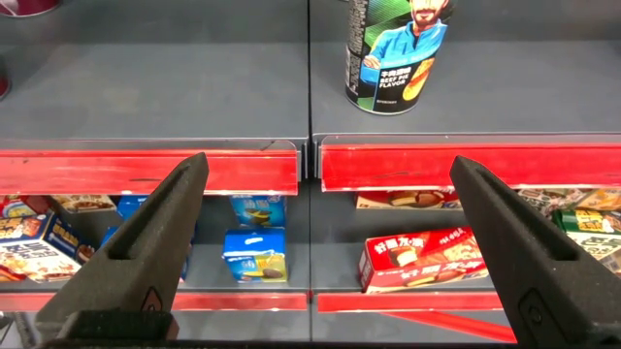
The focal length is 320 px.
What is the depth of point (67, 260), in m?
0.528
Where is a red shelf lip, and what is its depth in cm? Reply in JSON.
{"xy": [255, 171], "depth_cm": 26.2}
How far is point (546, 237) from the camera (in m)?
0.083
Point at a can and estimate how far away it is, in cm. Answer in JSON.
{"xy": [398, 27], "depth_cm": 22.0}
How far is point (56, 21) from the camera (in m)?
0.362
